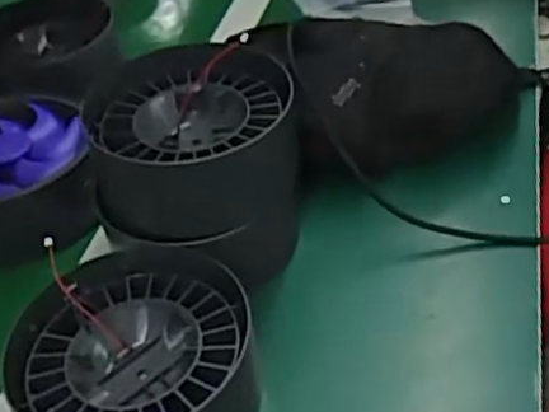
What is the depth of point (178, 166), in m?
0.49
